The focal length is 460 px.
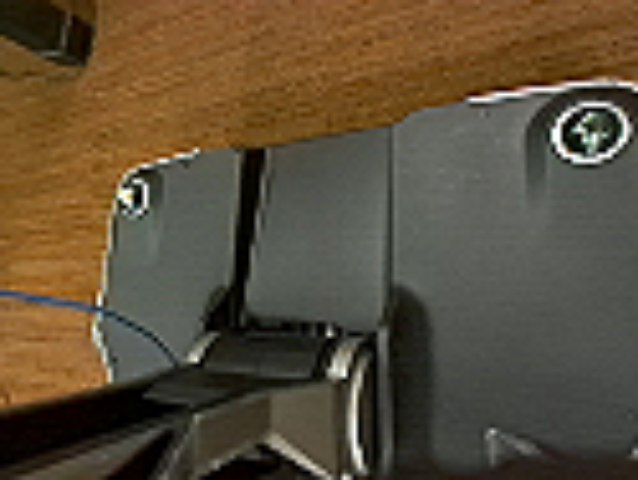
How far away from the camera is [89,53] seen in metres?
1.012

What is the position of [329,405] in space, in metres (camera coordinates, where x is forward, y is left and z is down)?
(0.358, -0.007, 0.128)

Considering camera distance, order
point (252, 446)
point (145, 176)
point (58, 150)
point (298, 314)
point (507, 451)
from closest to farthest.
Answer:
1. point (507, 451)
2. point (252, 446)
3. point (298, 314)
4. point (145, 176)
5. point (58, 150)

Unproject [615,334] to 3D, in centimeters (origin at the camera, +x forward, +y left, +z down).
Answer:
(39.4, -23.7, 7.6)

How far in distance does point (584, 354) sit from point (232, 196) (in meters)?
0.402

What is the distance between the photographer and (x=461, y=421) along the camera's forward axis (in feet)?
1.363

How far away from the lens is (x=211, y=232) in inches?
22.82

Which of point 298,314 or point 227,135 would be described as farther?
point 227,135

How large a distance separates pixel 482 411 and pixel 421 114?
293mm

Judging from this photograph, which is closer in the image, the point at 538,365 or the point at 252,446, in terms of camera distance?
the point at 252,446

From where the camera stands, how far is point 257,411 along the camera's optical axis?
0.961ft

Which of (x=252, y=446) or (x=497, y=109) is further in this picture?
(x=497, y=109)

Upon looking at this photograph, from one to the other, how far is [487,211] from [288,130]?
330mm

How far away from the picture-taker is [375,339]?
0.428 metres

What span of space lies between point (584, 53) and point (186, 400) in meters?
0.529

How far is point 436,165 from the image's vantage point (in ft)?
1.560

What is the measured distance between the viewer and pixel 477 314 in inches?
16.99

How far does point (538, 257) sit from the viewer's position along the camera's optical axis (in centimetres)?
42.6

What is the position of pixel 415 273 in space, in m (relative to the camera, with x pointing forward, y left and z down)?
(0.456, -0.093, 0.032)

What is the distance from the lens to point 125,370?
23.67 inches

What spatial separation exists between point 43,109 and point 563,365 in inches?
41.63

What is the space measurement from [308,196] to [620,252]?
1.051ft

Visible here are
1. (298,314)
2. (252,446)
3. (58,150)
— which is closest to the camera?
(252,446)
